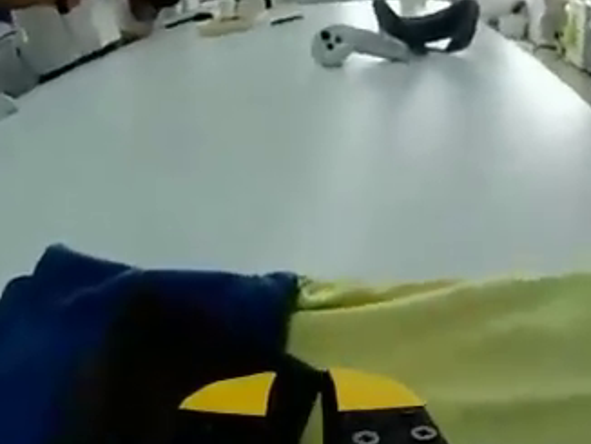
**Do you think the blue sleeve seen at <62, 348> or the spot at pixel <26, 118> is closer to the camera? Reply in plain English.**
Between the blue sleeve seen at <62, 348> and the spot at pixel <26, 118>, the lens is nearest to the blue sleeve seen at <62, 348>.

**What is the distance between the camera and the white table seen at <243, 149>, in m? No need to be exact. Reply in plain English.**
From where the picture was taken, the white table seen at <243, 149> is about 0.30 metres away.

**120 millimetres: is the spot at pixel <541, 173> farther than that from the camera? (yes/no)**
Yes

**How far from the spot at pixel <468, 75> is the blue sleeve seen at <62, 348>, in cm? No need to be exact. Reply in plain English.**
As the crow flies, the blue sleeve seen at <62, 348> to the spot at pixel <468, 75> is 48 centimetres.

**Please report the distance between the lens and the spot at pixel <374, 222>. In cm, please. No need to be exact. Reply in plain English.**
The depth of the spot at pixel <374, 222> is 20 centimetres.

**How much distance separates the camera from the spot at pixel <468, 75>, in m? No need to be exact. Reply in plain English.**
The spot at pixel <468, 75> lies at roughly 0.41 metres from the camera.

